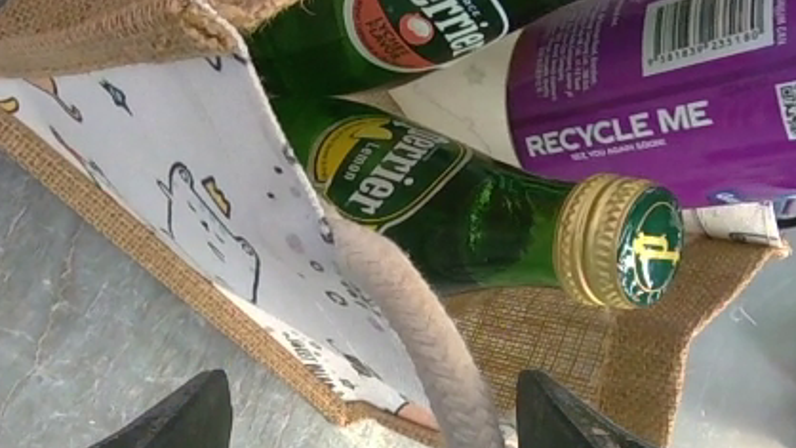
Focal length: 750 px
How far forward until the jaws are level with the canvas bag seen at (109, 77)?
0.055 m
Is the canvas bag leftward or rightward of the gripper?
left
